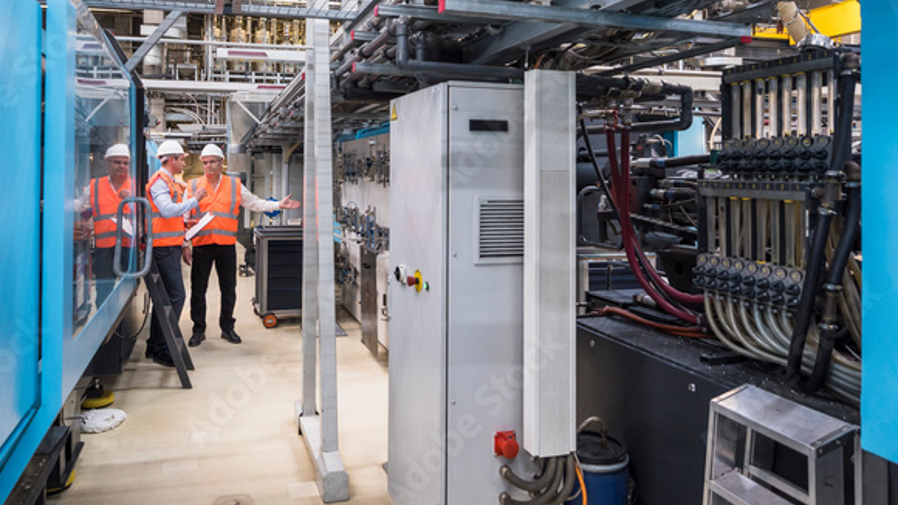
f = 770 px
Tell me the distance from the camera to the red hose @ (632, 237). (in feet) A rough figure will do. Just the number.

12

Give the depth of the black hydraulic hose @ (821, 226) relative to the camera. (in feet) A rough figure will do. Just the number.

8

